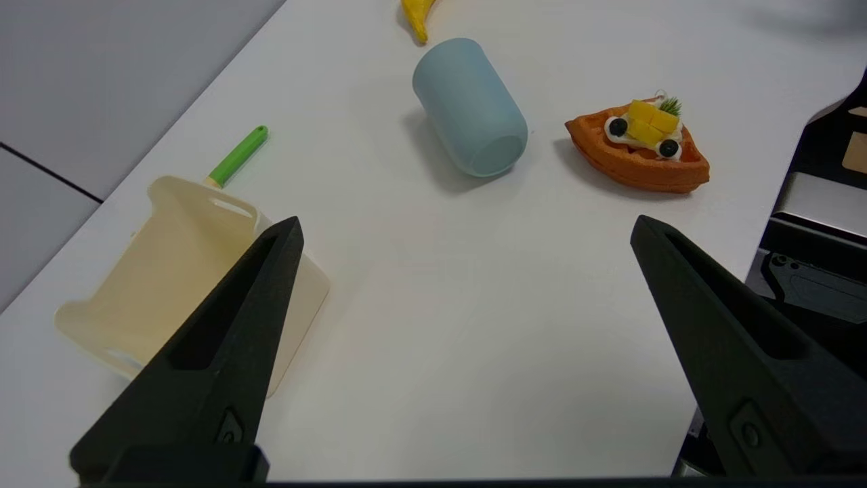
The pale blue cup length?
The true length of the pale blue cup, not its pixel size, is 12.0 cm.
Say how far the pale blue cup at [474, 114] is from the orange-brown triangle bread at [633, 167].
The real-world distance between the pale blue cup at [474, 114] and the orange-brown triangle bread at [633, 167] is approximately 12.9 cm.
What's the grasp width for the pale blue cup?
A grasp on the pale blue cup requires a jaw opening of about 6.6 cm.
